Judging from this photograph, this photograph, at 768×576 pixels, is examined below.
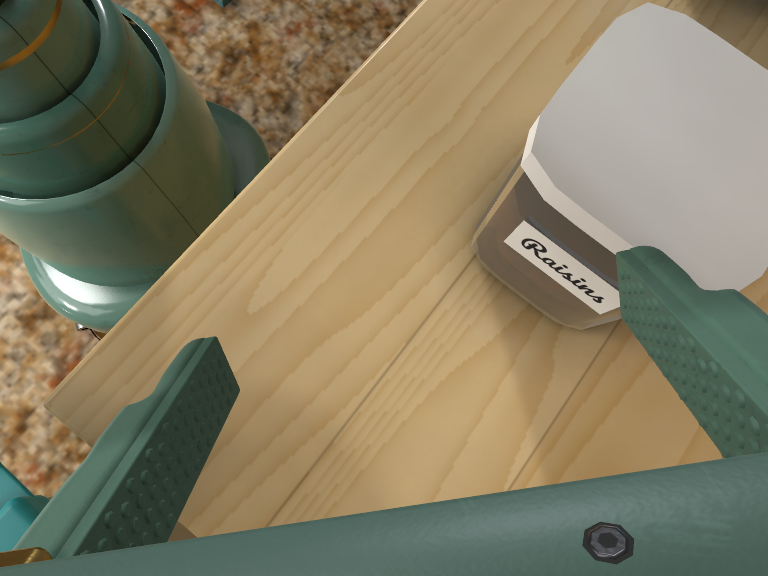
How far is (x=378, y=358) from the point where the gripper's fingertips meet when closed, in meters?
0.16

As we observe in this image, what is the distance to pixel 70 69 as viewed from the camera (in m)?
0.56

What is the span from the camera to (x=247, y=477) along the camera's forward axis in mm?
286

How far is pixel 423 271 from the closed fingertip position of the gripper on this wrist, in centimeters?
17.2

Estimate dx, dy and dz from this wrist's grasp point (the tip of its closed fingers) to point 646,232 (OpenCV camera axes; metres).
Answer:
(0.092, -0.032, 0.054)

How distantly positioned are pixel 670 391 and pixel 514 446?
0.10m

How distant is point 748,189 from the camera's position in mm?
215

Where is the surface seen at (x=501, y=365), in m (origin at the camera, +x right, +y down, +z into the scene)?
(0.068, 0.045, 0.314)

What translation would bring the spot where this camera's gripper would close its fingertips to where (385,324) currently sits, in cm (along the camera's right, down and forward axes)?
(-0.7, 1.0, 16.1)

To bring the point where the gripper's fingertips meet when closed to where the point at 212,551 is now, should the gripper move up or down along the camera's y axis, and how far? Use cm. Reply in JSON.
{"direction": "down", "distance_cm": 2.1}

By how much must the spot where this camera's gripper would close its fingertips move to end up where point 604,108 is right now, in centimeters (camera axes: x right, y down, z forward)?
(8.0, -8.3, 6.5)

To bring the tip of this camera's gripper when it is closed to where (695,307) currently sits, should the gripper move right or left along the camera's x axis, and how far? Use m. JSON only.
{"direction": "right", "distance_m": 0.053}

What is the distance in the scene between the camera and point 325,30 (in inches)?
53.04

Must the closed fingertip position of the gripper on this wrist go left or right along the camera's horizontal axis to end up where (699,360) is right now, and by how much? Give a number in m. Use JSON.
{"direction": "right", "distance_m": 0.050}

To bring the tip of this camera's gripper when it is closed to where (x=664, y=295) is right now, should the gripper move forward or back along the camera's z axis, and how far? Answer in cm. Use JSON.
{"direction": "back", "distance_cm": 3.7}

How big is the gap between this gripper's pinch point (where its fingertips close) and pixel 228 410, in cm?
5.8

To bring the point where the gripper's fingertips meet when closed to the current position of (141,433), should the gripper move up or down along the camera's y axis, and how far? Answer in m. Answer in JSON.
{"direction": "down", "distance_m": 0.021}

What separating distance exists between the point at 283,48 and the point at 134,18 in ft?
2.17

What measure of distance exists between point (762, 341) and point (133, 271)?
87.3 cm

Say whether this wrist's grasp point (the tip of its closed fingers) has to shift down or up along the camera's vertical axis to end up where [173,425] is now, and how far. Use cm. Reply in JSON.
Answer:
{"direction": "down", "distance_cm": 2.1}
